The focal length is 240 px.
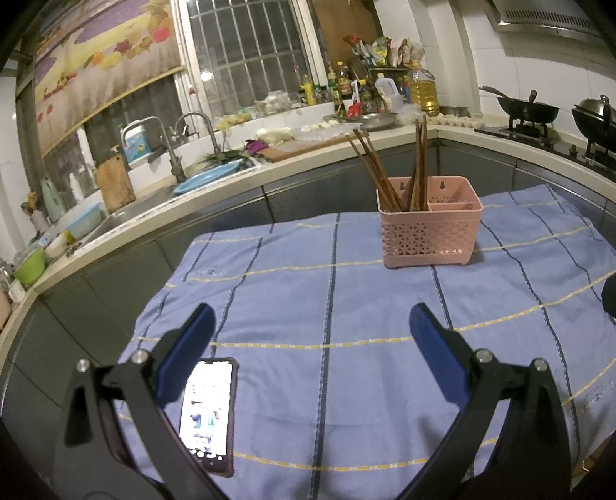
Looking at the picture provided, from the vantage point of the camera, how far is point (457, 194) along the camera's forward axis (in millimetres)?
357

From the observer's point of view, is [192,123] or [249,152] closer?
[249,152]

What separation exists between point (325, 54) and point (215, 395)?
152.5cm

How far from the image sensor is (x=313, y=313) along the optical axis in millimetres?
325

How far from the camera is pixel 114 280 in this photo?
1.973ft

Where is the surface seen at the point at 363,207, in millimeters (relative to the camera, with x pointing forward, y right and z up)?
(835, 184, 131)

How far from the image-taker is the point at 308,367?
0.258m

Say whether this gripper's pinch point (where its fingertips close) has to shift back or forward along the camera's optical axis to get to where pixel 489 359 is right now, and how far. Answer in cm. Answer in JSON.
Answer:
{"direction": "back", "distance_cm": 7.2}

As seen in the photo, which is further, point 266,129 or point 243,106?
point 243,106

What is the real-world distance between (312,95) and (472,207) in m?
1.101

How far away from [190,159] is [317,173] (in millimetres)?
683

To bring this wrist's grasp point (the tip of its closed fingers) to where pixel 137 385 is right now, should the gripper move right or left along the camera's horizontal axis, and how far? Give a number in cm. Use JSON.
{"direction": "left", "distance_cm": 5.4}

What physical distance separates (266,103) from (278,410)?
121.2 centimetres

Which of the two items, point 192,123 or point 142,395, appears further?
point 192,123

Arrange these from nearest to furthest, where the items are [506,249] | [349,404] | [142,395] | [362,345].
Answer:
1. [142,395]
2. [349,404]
3. [362,345]
4. [506,249]

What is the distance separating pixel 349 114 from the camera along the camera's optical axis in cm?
110.0

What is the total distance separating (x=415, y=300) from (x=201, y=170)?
3.188 feet

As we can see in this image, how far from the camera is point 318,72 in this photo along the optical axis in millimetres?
1088

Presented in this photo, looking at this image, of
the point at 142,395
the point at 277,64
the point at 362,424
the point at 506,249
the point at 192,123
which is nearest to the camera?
the point at 142,395

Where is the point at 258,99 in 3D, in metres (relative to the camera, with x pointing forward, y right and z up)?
(1.184, -0.317, 0.848)

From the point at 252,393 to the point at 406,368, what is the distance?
0.603ft

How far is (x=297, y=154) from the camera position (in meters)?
0.728

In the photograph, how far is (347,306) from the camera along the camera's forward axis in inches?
12.78

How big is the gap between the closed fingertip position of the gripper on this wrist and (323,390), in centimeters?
16.3

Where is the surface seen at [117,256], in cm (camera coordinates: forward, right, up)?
(58.2, -63.4, -4.2)

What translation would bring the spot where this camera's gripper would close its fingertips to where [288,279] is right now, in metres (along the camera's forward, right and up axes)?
(0.262, -0.040, -0.024)

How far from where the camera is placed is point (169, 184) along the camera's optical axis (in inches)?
37.40
